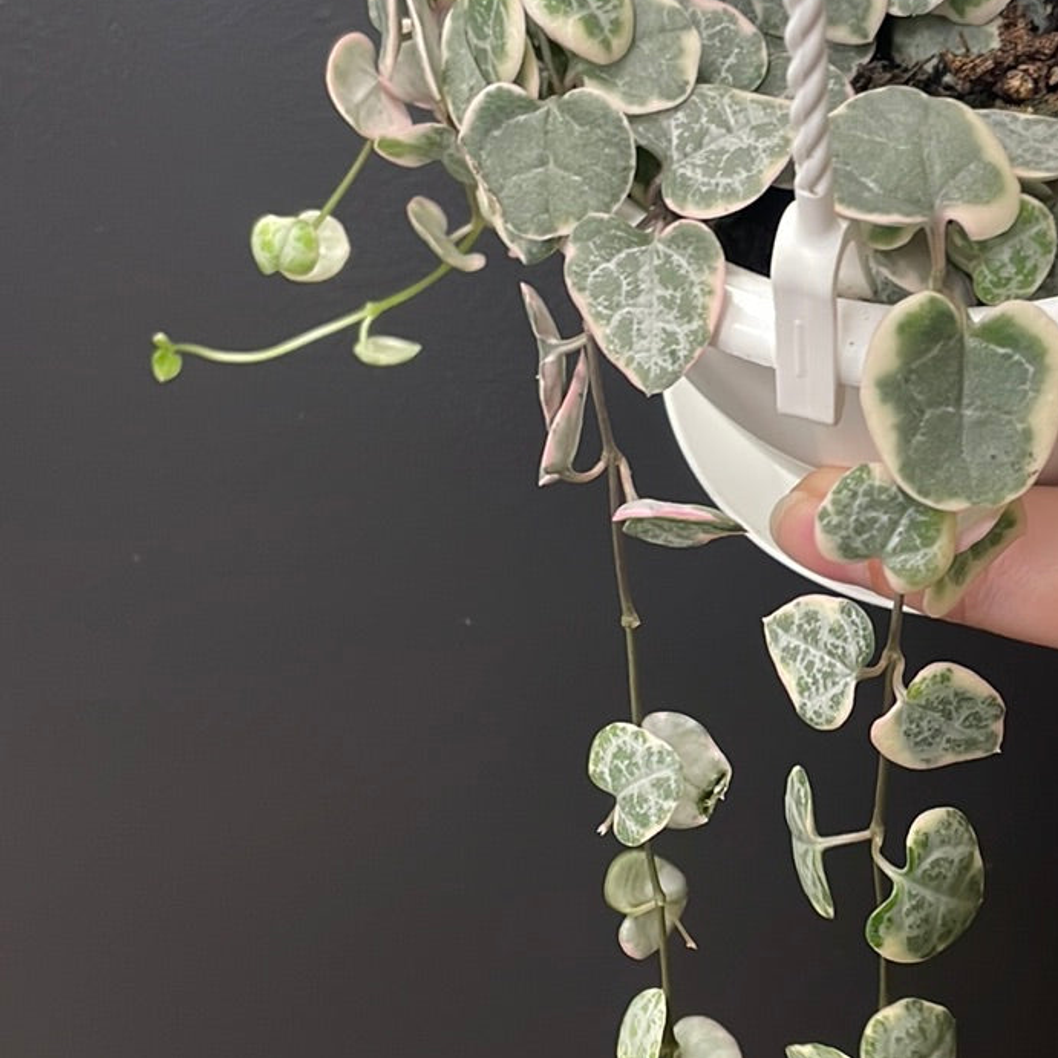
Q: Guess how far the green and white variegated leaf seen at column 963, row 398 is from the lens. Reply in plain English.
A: Around 33.3 cm.
